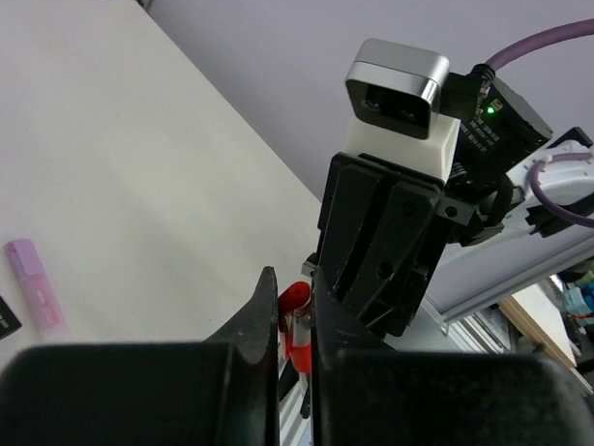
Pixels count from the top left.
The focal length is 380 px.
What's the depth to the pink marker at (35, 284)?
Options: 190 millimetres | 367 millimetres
367 millimetres
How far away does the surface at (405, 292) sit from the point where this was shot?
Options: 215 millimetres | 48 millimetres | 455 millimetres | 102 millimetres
215 millimetres
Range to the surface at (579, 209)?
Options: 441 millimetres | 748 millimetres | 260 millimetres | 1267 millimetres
441 millimetres
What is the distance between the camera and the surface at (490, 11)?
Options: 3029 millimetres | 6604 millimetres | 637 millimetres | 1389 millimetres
637 millimetres
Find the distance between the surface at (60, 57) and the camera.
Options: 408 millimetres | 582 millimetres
582 millimetres
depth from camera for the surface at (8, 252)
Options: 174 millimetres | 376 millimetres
376 millimetres
